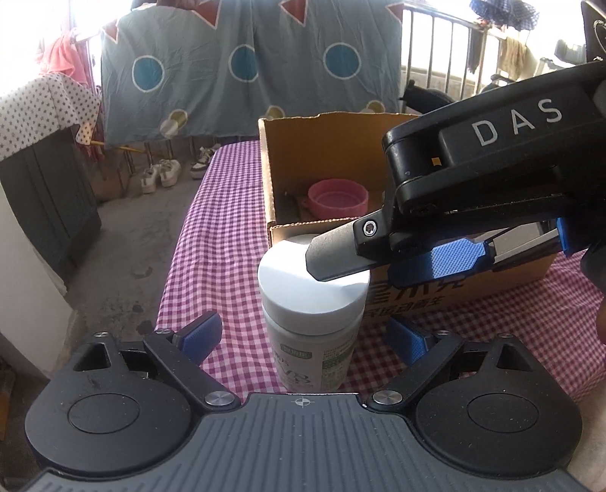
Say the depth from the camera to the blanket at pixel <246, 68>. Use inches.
approximately 46.5 in
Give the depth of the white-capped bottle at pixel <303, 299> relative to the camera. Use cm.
approximately 11.2 cm
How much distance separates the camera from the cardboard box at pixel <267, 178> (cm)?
approximately 18.3 cm
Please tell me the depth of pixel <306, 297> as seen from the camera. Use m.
approximately 0.113 m
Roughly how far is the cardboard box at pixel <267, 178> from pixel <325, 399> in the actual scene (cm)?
approximately 15.0 cm
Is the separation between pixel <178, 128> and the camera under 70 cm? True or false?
false
